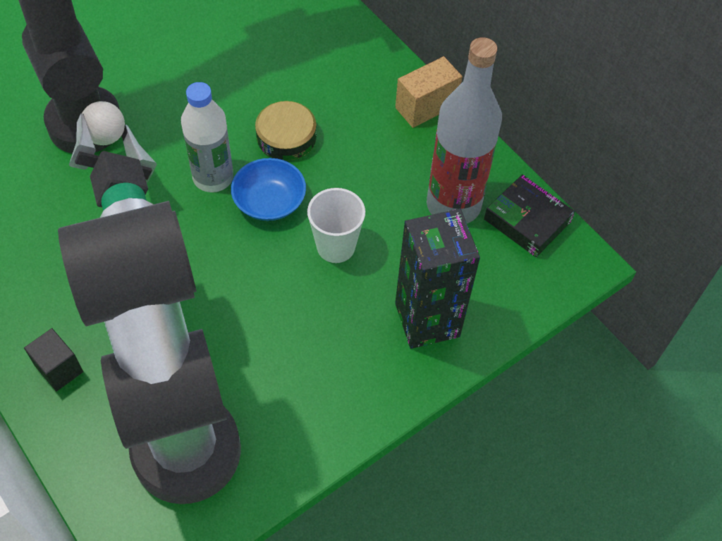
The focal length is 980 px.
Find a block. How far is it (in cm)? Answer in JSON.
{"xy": [53, 359], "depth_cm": 114.8}
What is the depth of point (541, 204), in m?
1.311
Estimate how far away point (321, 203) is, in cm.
125.7
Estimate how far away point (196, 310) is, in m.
1.246
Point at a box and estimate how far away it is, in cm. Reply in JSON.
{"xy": [529, 215], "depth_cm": 130.2}
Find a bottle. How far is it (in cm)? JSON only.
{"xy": [466, 138], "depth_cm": 116.4}
